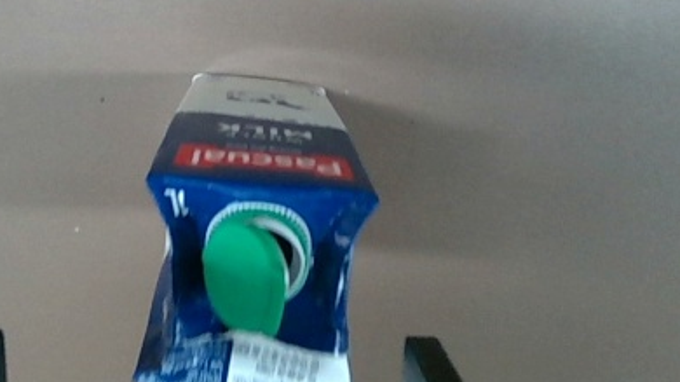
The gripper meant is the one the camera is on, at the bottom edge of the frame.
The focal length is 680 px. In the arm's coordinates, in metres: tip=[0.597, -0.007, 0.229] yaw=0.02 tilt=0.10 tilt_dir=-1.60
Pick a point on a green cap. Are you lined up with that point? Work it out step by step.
Green cap: pixel (246, 272)
Spot straight below the gripper: (211, 318)
Gap right in the picture: about 0.010 m
Gap up in the picture: about 0.014 m
Picture right, in the arm's axes = (cos(yaw), sin(yaw)) = (cos(0.02), sin(0.02)) = (1.000, 0.020)
Picture up, in the arm's axes = (-sin(yaw), cos(yaw)) = (-0.020, 1.000)
Move = gap right * picture right + gap up * picture up = 0.010 * (1.000, 0.020) + 0.014 * (-0.020, 1.000) = (0.010, 0.014) m
New position = tip + move = (0.597, -0.007) + (0.010, 0.014) = (0.607, 0.007) m
Distance to move = sqrt(0.010^2 + 0.014^2) = 0.017 m
Lined up (within 0.02 m)? 0.017 < 0.02, so yes
